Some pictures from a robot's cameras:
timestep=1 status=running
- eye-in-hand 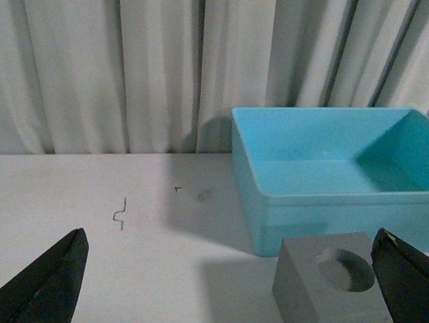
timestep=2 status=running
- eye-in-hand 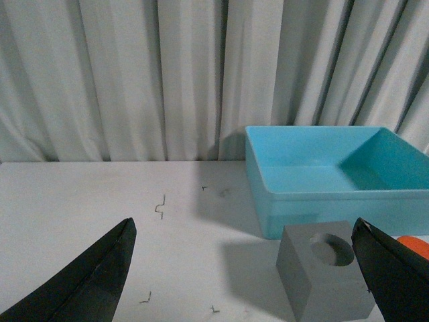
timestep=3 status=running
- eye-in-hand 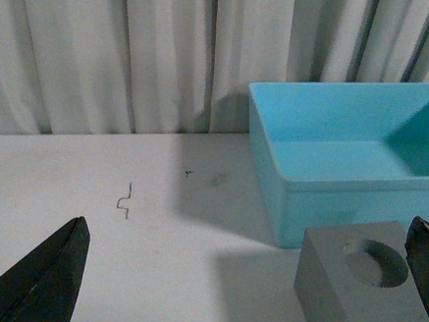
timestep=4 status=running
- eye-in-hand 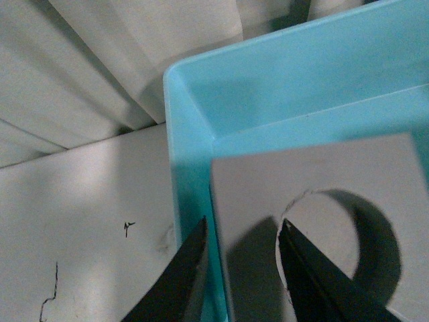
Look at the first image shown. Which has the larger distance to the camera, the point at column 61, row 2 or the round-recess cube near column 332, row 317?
point at column 61, row 2
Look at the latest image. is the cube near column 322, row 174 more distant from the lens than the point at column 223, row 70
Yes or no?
no
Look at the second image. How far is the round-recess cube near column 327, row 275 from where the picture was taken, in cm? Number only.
28.2
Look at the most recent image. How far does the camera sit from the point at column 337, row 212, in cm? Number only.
10.9
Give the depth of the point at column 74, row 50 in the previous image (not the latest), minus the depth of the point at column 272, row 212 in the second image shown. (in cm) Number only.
13.7
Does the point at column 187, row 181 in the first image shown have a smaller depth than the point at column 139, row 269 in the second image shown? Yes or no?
no
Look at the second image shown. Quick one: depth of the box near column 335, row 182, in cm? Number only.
57.5
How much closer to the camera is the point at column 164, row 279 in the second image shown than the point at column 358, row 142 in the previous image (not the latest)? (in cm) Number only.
26.0
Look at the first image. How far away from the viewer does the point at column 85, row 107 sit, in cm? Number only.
56.1
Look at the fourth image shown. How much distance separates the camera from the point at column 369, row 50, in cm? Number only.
20.7
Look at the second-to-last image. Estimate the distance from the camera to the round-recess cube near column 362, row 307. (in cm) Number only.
28.7
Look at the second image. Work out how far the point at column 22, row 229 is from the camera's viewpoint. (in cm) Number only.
44.9
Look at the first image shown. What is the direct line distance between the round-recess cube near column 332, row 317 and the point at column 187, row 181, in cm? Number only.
33.0
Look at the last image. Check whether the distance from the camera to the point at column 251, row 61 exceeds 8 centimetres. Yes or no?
yes
